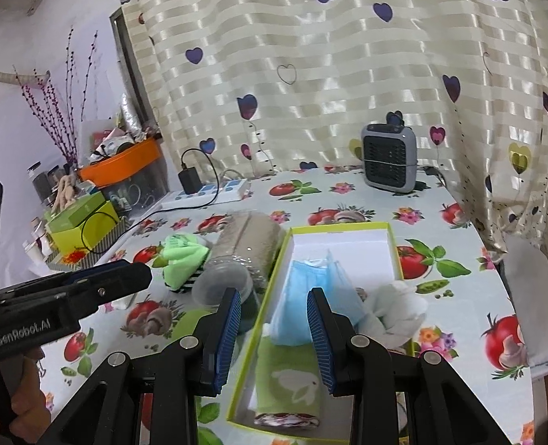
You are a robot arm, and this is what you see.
(1) Can you measure the surface at (412, 302) to the blue masks at pixel (295, 303)?
Options: 29 millimetres | 106 millimetres | 56 millimetres | 202 millimetres
Solution: 106 millimetres
(2) Can you tell how far the green towel roll at pixel (289, 389) is from the camera?
Options: 314 millimetres | 165 millimetres
Solution: 165 millimetres
(3) How much more distant from the viewpoint is the box at pixel (337, 229) than the white cloth at pixel (397, 305)?
Options: 110 millimetres | 169 millimetres
Solution: 169 millimetres
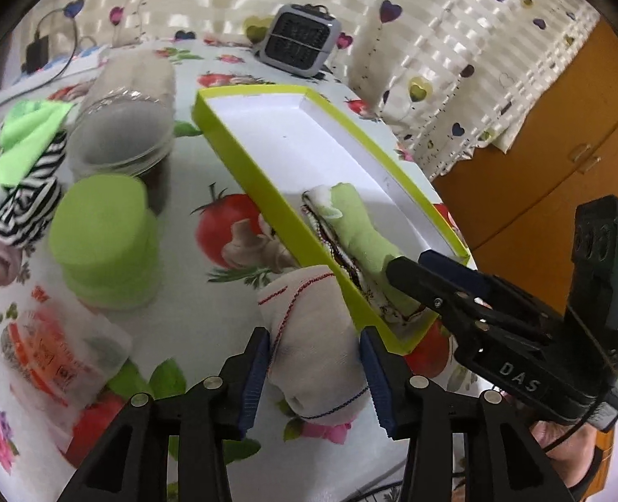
(4) Can you measure the green-lidded jar at pixel (107, 239) to the rolled white sock at pixel (310, 339)?
Options: 95 millimetres | 54 millimetres | 299 millimetres | 169 millimetres
Solution: 95 millimetres
(5) Can you tell how far the green-lidded jar at pixel (107, 239) is from the camera?
Options: 77 millimetres | 108 millimetres | 153 millimetres | 54 millimetres
Solution: 77 millimetres
(6) How much more distant from the viewpoint is the lime-edged box at pixel (273, 202) than the surface at (343, 447)?
Options: 53 millimetres | 78 millimetres
Solution: 53 millimetres
